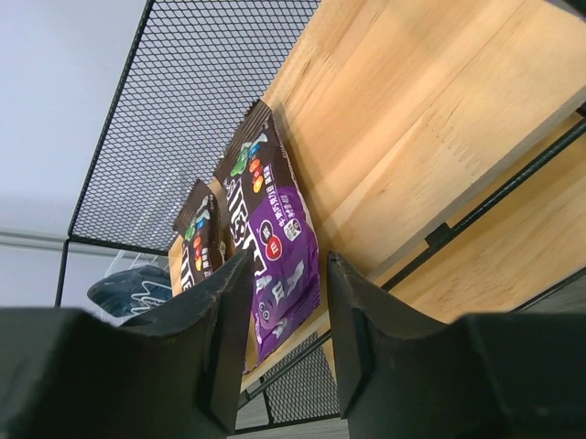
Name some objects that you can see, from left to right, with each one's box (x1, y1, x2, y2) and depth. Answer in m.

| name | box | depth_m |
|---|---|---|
| dark blue bag | [87, 265, 172, 317] | 0.640 |
| purple candy bag | [214, 101, 320, 362] | 0.170 |
| wooden shelf | [263, 0, 586, 320] | 0.145 |

